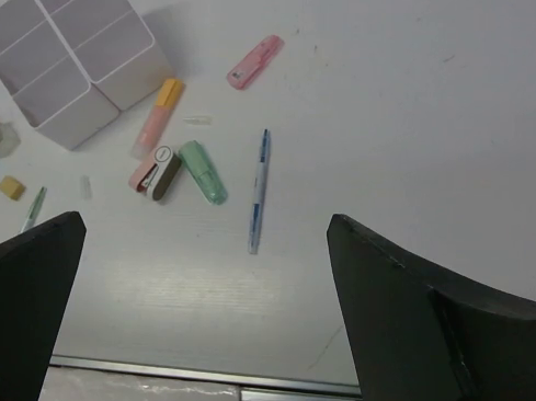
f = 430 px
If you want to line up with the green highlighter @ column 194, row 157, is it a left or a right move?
Left, no doubt.
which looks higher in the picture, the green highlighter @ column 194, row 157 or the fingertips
The green highlighter @ column 194, row 157 is higher in the picture.
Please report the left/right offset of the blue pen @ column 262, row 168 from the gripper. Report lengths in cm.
For the blue pen @ column 262, row 168: 5.2 cm right.
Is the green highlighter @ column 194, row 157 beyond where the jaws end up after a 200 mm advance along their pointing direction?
Yes
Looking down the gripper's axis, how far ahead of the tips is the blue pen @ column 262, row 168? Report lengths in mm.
Around 231 mm forward.
